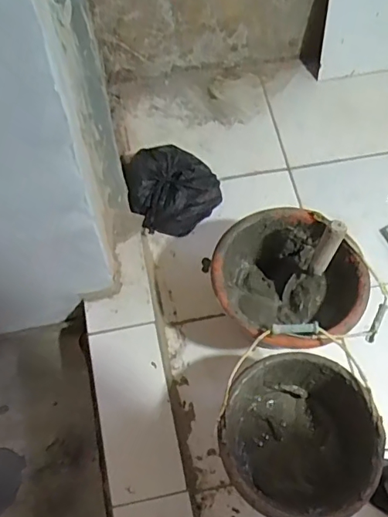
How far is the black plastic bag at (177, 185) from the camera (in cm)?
114.8
